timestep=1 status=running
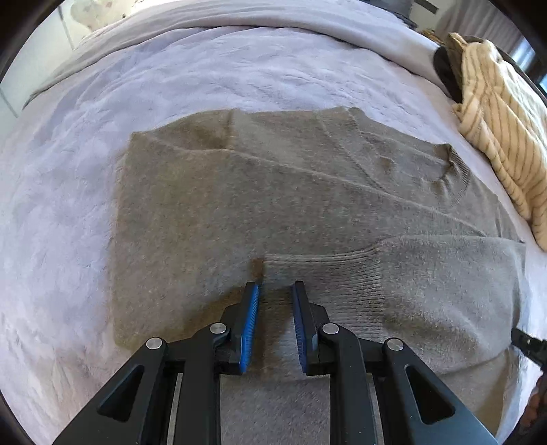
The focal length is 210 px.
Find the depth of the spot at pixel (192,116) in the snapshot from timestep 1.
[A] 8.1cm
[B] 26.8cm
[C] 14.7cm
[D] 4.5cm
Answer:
[C] 14.7cm
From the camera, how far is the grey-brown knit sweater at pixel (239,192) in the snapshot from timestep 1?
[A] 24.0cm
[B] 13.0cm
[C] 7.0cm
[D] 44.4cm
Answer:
[B] 13.0cm
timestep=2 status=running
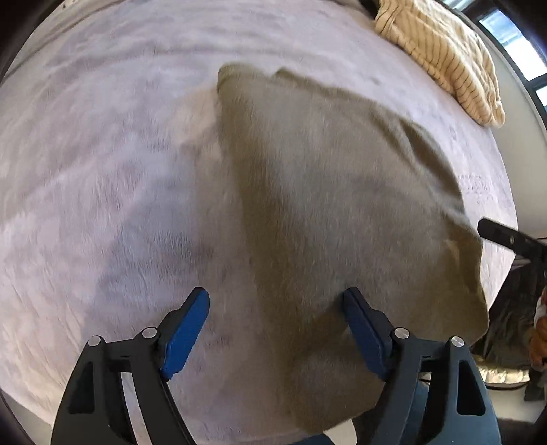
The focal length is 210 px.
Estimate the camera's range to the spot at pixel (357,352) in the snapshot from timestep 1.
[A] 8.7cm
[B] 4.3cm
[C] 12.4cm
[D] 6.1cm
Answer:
[D] 6.1cm
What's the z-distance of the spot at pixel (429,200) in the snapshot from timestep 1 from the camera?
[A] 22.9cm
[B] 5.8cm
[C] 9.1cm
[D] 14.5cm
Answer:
[D] 14.5cm
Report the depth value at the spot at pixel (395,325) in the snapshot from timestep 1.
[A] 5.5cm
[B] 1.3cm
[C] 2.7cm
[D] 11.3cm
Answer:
[D] 11.3cm
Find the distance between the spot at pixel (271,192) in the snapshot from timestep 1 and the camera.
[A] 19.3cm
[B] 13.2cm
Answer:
[B] 13.2cm
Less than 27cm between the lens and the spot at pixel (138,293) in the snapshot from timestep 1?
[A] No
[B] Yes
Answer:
[B] Yes
